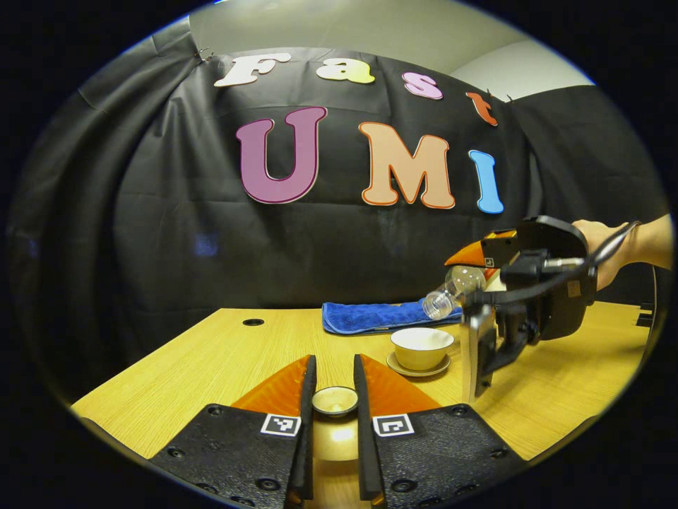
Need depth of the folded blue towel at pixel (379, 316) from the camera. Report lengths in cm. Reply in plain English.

Relative to the camera, the folded blue towel at pixel (379, 316) sits at a depth of 44.0 centimeters.

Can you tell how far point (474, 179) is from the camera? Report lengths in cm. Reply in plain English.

The camera sees point (474, 179) at a depth of 67.2 centimeters.

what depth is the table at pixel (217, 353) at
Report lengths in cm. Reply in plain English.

The table at pixel (217, 353) lies at roughly 29.9 centimeters from the camera.

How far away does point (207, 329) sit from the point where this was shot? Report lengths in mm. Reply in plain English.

The range from the camera to point (207, 329) is 410 millimeters.

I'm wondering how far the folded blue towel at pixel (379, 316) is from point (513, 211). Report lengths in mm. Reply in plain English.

The actual distance between point (513, 211) and the folded blue towel at pixel (379, 316) is close to 745 millimeters.

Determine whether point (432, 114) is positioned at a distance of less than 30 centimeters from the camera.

no

